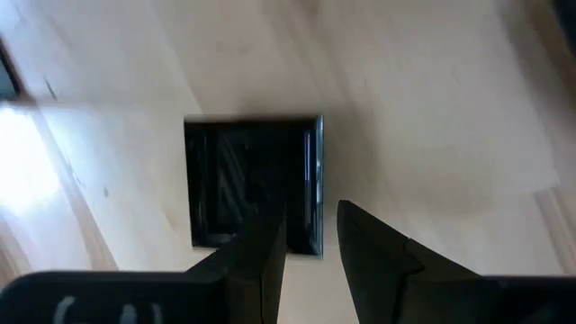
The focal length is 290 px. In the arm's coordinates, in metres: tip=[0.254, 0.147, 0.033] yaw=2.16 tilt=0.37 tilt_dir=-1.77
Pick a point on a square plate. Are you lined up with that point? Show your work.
Square plate: pixel (252, 180)
Spot straight below the gripper: (326, 203)
Error right in the picture ~ -0.035 m
Error up in the picture ~ 0.009 m
Picture right, in the arm's axes = (cos(yaw), sin(yaw)) = (cos(2.16), sin(2.16)) = (-0.556, 0.831)
Picture up, in the arm's axes = (-sin(yaw), cos(yaw)) = (-0.831, -0.556)
Move = error right * picture right + error up * picture up = -0.035 * (-0.556, 0.831) + 0.009 * (-0.831, -0.556) = (0.012, -0.034) m
Target = tip + move = (0.254, 0.147) + (0.012, -0.034) = (0.266, 0.113) m
Distance to move = sqrt(0.012**2 + (-0.034)**2) = 0.036 m
Lined up (within 0.02 m)? 0.036 >= 0.02, so no
